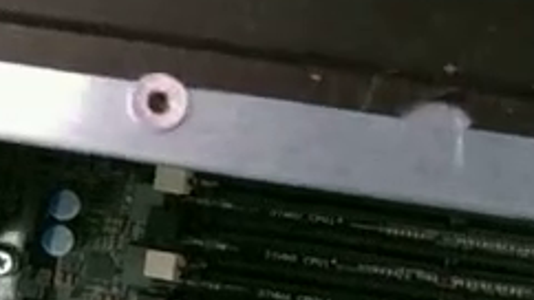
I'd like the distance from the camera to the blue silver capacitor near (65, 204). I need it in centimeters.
Somewhere near 21.5 centimeters.

